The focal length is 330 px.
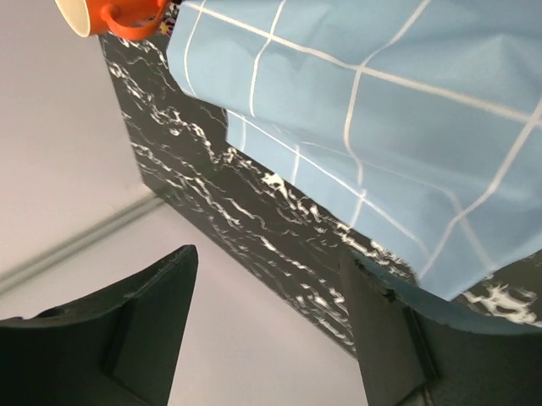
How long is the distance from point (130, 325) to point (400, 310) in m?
0.066

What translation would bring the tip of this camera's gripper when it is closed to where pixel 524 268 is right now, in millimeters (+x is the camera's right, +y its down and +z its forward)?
(186, 26, 89)

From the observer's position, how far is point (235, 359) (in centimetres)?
54.1

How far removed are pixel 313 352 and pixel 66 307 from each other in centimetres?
53.2

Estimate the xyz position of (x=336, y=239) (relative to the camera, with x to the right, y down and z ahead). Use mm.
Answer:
(73, 38, 374)

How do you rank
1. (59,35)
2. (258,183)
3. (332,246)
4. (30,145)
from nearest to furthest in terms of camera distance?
(332,246), (258,183), (59,35), (30,145)

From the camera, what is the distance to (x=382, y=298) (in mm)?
95

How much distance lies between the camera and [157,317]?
3.83 inches

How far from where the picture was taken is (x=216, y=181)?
0.507 metres

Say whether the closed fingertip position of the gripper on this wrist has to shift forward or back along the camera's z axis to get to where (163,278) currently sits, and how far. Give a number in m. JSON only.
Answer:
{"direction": "back", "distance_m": 0.048}

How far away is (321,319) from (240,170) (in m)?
0.252

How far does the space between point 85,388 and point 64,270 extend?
0.704 meters

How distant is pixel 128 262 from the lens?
0.673m

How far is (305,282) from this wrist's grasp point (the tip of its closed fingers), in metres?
0.339

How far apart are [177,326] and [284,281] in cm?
40.8

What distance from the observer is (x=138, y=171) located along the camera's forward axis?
74.2 cm

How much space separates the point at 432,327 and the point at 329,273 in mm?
360

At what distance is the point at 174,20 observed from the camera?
37.2 centimetres

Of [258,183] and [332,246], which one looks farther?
[258,183]

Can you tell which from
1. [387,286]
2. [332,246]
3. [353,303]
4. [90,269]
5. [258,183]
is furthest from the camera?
[90,269]

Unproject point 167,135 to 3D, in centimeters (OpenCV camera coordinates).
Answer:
(-17.6, -11.8, 55.2)

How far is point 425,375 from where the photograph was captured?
2.72 inches

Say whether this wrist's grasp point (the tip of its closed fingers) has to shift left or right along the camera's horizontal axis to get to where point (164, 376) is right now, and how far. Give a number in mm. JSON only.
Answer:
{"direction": "left", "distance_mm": 33}

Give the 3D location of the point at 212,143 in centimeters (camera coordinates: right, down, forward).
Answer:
(-8.4, -8.8, 46.0)

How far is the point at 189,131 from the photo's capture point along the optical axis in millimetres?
488

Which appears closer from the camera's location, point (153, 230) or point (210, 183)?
point (210, 183)

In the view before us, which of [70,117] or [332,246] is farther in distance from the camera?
[70,117]
